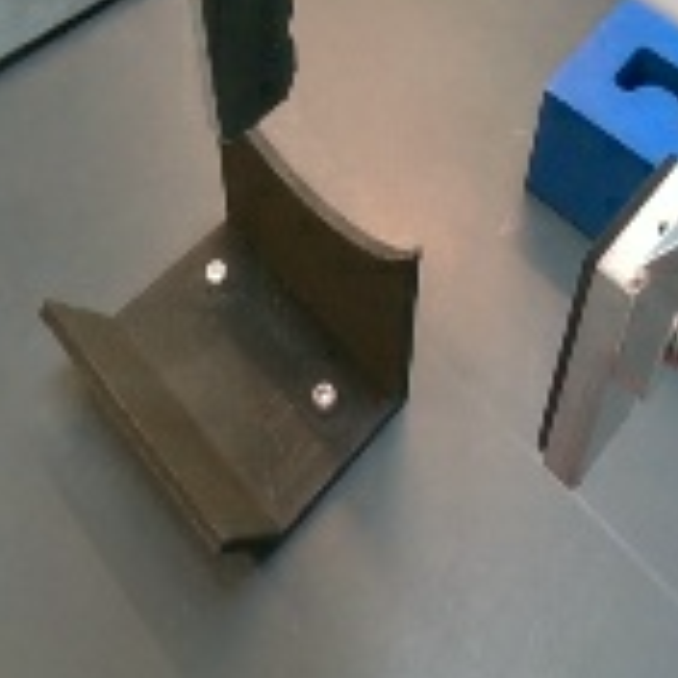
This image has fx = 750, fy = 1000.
the surface at (560, 45) or the dark olive notched fixture @ (247, 367) in front = The dark olive notched fixture @ (247, 367)
the surface at (430, 2) or the surface at (651, 151) in front = The surface at (651, 151)
the surface at (377, 589) or the surface at (497, 367) in front = The surface at (377, 589)
the surface at (656, 656) or the surface at (127, 7) in front = The surface at (656, 656)
